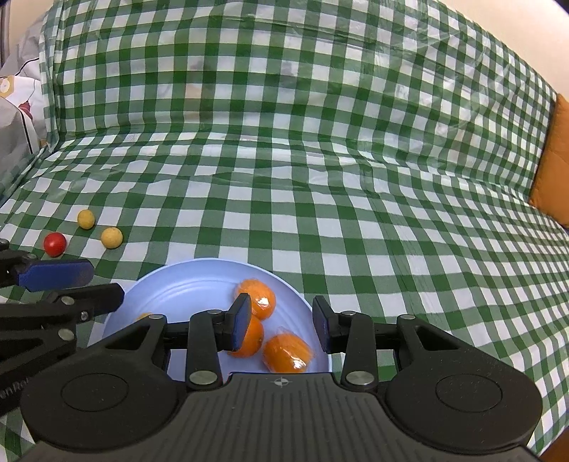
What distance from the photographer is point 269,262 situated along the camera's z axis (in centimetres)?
30.3

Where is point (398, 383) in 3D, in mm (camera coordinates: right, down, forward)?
(28, 34, 52)

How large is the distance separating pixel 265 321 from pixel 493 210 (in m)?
0.600

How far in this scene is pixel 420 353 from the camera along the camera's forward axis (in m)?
0.064

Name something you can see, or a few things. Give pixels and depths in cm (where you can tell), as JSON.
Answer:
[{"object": "red tomato", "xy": [55, 243], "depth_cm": 24.2}, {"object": "light blue plate", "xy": [185, 284], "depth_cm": 25.4}, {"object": "orange cushion", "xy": [554, 160]}, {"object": "patterned pillow", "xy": [17, 117]}]

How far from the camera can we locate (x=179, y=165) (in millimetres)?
411

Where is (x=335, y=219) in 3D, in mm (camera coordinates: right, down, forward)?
(74, -27, 367)

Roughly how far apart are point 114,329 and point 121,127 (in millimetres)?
457

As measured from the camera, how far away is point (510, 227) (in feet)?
1.506

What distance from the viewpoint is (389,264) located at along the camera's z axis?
0.326 meters

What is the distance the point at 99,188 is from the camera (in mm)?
341

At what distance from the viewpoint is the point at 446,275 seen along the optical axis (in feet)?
1.054

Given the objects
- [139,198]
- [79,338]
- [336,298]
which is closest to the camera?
[79,338]

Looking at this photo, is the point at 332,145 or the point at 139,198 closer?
the point at 139,198

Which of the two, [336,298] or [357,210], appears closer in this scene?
[336,298]

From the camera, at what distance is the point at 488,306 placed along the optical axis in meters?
0.290

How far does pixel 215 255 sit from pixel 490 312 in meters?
0.384

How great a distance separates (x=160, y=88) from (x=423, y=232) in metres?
0.552
